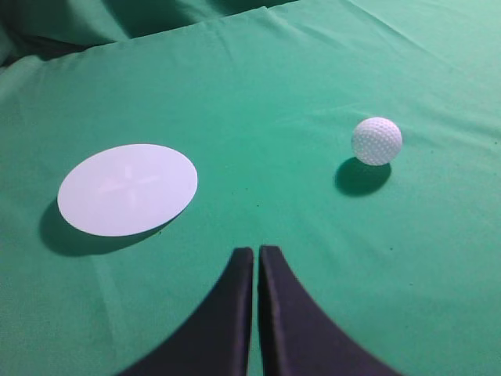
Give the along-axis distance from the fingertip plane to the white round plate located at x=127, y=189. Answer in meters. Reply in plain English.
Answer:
The forward offset of the white round plate located at x=127, y=189 from the gripper's fingertips along the gripper's pointing direction is 0.216 m.
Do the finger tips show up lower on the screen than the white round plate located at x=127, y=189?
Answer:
Yes.
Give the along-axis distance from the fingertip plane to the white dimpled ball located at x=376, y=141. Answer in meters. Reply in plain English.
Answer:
The forward offset of the white dimpled ball located at x=376, y=141 from the gripper's fingertips along the gripper's pointing direction is 0.194 m.
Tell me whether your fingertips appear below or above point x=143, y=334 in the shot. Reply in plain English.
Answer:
The fingertips appear above point x=143, y=334 in the shot.
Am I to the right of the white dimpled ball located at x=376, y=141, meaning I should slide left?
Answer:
No
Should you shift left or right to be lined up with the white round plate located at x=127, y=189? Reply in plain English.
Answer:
The white round plate located at x=127, y=189 is positioned to the gripper's left.
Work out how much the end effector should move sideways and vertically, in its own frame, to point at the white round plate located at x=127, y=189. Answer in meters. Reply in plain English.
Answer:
The alignment correction needed for the white round plate located at x=127, y=189 in the gripper frame is 0.113 m left and 0.064 m down.
